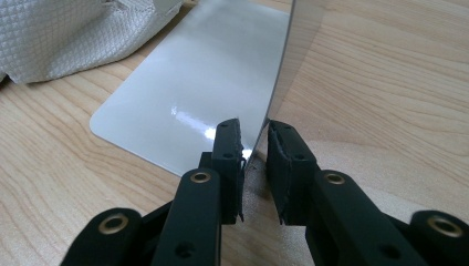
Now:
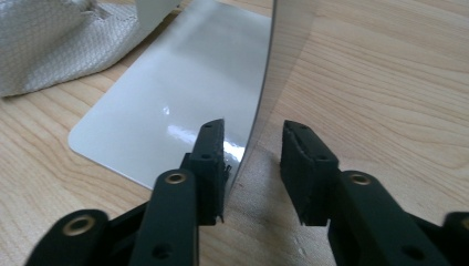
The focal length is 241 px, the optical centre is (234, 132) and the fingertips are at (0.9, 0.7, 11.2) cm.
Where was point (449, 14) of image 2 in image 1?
[461, 8]
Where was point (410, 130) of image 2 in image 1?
[421, 119]
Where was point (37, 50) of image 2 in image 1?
[61, 38]
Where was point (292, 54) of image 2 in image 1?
[303, 46]
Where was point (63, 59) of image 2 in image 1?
[84, 48]
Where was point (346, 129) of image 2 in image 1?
[357, 117]
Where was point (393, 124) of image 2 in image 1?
[403, 113]
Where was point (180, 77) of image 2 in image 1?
[195, 66]
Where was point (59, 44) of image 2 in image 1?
[80, 34]
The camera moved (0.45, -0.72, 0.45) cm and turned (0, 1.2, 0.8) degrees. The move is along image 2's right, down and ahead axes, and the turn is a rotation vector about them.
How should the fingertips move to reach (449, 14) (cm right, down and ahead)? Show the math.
Match in image 1: (461, 8)
Lens distortion: small
Without the rotation = (461, 8) rotated by (0, -1.2, -0.8) degrees = (450, 7)
Disparity in y = 7 − 14 = -7 px, too small to triangulate
Depth ≈ 17.4 cm
Right of the camera ≈ 15.7 cm
Down from the camera ≈ -8.5 cm
Offset = (right, down, depth) − fingertips = (15.7, -8.5, 17.4) − (0.9, 0.7, 11.2) = (14.8, -9.2, 6.2) cm
Would closing now pinch that exact spot? no
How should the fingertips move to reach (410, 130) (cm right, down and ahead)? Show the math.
Match in image 1: (421, 119)
Lens distortion: small
Without the rotation = (421, 119) rotated by (0, -1.2, -0.8) degrees = (413, 117)
Disparity in y = 117 − 130 = -13 px
Pixels from centre = 117 − 132 = -15 px
Depth = (focal length × move down − pixels from centre × move ahead) / disparity = (241 × (-0.72) − (-15) × 0.45) / (-13) = (-173.52 − (-6.75)) / (-13) = -166.77 / (-13) = 12.8 cm
Right of the camera ≈ 9.5 cm
Down from the camera ≈ -0.1 cm
Offset = (right, down, depth) − fingertips = (9.5, -0.1, 12.8) − (0.9, 0.7, 11.2) = (8.6, -0.8, 1.6) cm
Would closing now pinch that exact spot? no
